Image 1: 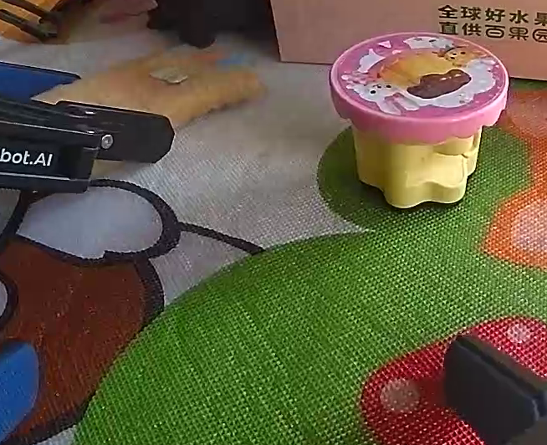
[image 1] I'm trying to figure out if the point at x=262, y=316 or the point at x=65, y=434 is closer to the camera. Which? point at x=65, y=434
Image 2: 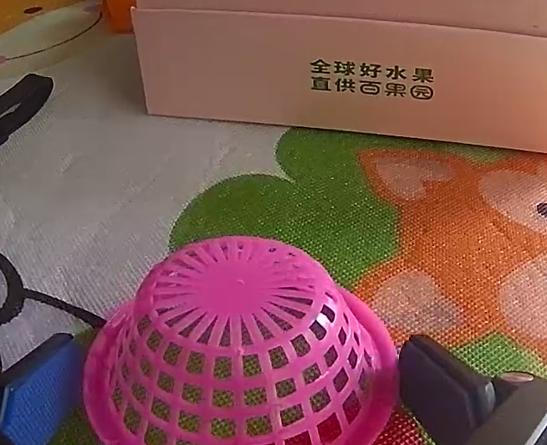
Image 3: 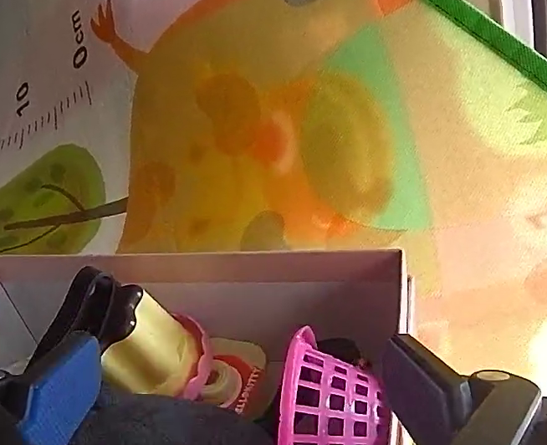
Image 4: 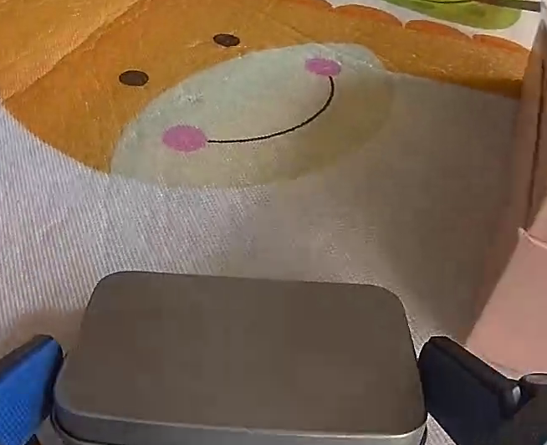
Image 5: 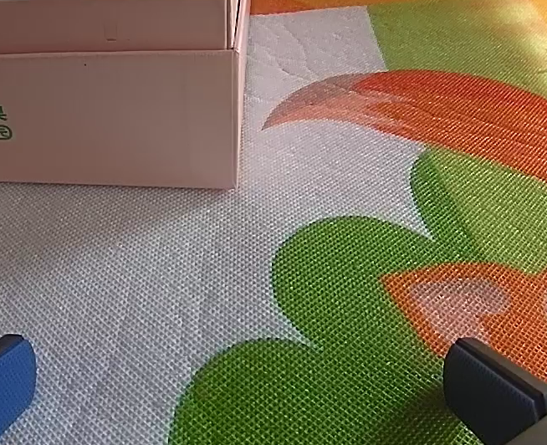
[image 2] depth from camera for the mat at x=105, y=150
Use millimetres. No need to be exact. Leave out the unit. 253
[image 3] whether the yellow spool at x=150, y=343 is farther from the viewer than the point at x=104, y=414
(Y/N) Y
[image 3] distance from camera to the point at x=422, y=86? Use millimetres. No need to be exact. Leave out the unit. 290
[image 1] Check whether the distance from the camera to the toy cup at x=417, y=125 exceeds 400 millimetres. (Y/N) N
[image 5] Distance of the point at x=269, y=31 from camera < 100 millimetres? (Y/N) N
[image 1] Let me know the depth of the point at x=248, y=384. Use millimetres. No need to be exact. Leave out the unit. 160
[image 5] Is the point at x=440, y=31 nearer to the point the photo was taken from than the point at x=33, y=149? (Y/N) N
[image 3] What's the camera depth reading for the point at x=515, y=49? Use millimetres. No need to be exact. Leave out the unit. 264
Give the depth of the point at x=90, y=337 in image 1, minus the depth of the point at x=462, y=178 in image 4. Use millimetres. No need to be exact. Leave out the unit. -72
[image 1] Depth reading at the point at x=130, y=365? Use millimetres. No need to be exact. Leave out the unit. 168
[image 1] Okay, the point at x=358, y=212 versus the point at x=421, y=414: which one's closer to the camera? point at x=421, y=414
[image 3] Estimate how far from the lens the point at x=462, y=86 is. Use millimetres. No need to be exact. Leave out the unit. 278
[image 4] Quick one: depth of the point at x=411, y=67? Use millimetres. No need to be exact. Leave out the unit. 315
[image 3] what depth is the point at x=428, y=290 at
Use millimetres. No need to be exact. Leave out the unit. 269
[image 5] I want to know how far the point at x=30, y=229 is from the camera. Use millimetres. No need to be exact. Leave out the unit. 186
